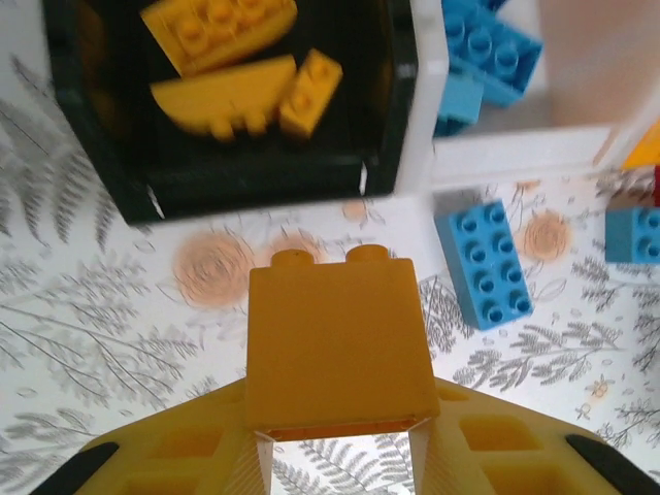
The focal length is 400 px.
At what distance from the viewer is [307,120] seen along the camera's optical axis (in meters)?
0.172

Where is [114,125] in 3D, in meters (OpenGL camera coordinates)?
(-0.081, 0.045, -0.147)

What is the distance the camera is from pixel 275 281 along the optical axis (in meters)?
0.082

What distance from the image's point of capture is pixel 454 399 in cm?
7.9

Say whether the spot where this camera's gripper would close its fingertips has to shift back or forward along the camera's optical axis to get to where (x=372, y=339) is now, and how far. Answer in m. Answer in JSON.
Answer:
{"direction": "back", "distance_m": 0.019}

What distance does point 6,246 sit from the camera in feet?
0.635

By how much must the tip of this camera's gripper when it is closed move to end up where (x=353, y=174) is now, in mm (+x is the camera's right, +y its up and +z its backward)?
(7, 66, -82)

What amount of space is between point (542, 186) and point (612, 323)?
0.307 feet

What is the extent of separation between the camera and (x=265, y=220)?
0.211 metres

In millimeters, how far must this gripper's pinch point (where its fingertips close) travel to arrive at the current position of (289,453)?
143

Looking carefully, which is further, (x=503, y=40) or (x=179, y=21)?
(x=503, y=40)

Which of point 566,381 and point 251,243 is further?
point 566,381

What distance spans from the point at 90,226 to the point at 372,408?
18.7 centimetres

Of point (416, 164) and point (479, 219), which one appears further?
point (479, 219)

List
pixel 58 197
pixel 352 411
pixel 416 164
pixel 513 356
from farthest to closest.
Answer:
pixel 513 356
pixel 58 197
pixel 416 164
pixel 352 411

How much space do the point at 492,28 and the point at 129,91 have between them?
17.6 centimetres

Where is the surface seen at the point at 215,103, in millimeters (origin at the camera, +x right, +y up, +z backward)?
(-52, 63, -175)

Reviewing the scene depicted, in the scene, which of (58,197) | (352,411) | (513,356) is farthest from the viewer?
(513,356)

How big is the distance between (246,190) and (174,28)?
0.082 m

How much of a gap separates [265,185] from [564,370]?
0.204 metres

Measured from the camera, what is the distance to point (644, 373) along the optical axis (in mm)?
243

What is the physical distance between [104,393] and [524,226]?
0.243 metres

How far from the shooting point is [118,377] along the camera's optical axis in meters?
0.201

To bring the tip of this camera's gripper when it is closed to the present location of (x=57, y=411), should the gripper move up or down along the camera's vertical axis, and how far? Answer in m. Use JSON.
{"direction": "down", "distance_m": 0.047}

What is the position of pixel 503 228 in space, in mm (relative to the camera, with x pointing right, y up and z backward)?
(89, 10, -209)

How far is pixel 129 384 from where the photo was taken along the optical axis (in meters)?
0.201

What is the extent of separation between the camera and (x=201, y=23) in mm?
180
